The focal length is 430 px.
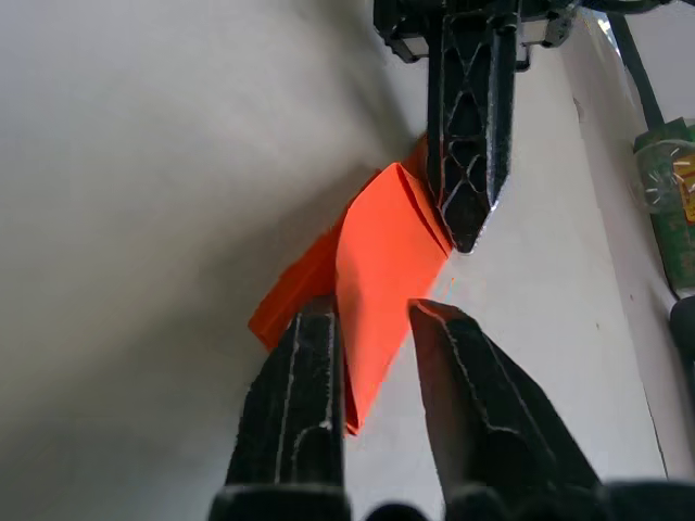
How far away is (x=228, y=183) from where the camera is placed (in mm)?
103

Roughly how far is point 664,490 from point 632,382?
244 millimetres

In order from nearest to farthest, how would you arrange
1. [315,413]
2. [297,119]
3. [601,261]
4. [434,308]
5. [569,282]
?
[315,413] → [434,308] → [297,119] → [569,282] → [601,261]

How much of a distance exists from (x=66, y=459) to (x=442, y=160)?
0.123 m

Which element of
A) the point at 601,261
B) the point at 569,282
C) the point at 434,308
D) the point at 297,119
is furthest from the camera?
the point at 601,261

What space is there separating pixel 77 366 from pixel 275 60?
0.099 metres

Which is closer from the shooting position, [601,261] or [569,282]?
[569,282]

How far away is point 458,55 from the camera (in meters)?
0.129

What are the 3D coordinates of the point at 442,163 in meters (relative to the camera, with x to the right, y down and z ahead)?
(0.032, -0.031, 0.139)

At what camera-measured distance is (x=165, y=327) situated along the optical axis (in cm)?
8.4

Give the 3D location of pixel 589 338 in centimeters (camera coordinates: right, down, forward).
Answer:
(12.9, 4.2, 22.1)

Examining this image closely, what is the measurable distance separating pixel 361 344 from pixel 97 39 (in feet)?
0.302

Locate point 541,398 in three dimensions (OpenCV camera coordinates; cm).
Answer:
(3.0, 2.2, 6.5)

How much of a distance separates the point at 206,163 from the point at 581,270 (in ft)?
0.739

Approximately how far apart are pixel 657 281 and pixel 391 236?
0.371 meters

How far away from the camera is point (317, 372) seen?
0.069 metres

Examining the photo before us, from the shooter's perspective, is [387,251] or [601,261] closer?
[387,251]

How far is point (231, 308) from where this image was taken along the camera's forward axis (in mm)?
94

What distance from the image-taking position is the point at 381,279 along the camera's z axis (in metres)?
0.121

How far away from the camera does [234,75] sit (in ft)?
0.375

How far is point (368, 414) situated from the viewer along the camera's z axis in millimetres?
107

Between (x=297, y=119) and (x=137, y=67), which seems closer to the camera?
(x=137, y=67)

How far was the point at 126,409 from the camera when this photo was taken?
7.6 cm
